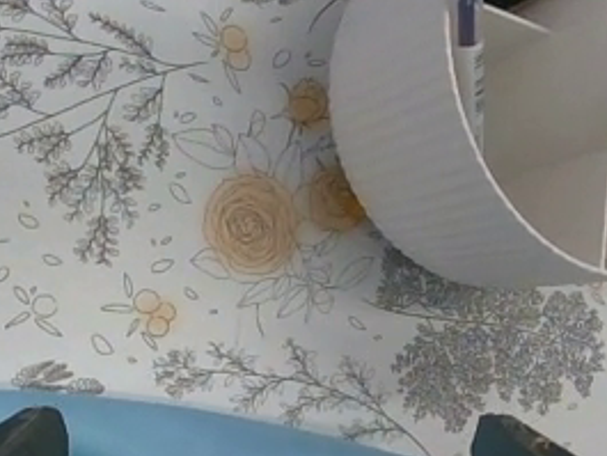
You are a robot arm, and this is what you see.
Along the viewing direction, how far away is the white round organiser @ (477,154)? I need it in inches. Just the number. 11.0
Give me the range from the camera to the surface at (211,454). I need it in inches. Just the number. 11.8
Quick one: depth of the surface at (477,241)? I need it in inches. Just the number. 12.1
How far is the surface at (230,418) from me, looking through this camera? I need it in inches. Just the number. 12.5
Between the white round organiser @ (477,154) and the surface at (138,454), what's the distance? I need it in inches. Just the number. 5.7
